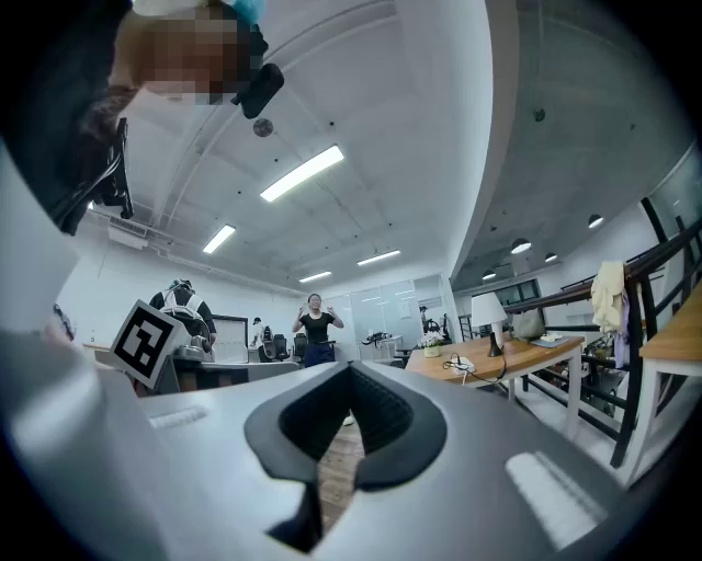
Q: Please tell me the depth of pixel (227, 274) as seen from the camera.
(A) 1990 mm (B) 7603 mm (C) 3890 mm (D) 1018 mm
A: C
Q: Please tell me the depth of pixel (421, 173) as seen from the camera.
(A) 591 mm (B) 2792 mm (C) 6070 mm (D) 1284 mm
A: B
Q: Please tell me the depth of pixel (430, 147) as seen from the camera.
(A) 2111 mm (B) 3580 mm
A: A
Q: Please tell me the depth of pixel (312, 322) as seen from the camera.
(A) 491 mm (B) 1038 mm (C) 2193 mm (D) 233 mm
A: C
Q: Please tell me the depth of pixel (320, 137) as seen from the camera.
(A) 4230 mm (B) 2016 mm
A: B
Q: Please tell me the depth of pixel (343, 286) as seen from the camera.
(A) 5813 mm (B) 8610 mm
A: A
